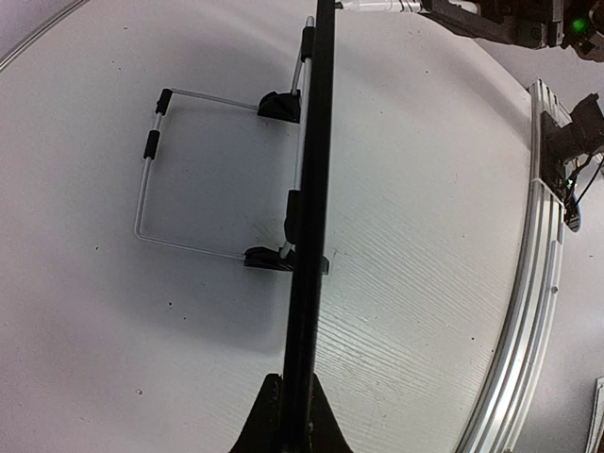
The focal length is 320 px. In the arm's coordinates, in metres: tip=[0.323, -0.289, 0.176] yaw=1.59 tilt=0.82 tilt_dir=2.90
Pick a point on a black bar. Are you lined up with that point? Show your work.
Black bar: pixel (305, 299)
Spot straight below the gripper: (239, 349)
Gap right in the picture ≈ -0.009 m (measured parallel to the ground, though from here the point appears right of the landing spot)
Gap up in the picture ≈ 0.023 m
Picture right, in the arm's axes = (cos(yaw), sin(yaw)) = (cos(1.59), sin(1.59)) = (-0.019, 1.000)
Picture up, in the arm's axes = (-sin(yaw), cos(yaw)) = (-1.000, -0.019)
Move = gap right · picture right + gap up · picture up = -0.009 · (-0.019, 1.000) + 0.023 · (-1.000, -0.019) = (-0.023, -0.009) m
New position = tip + move = (0.323, -0.289) + (-0.023, -0.009) = (0.300, -0.298) m
Length of the move = √((-0.023)² + (-0.009)²) = 0.025 m
Lined up (within 0.02 m)? 0.025 ≥ 0.02, so no
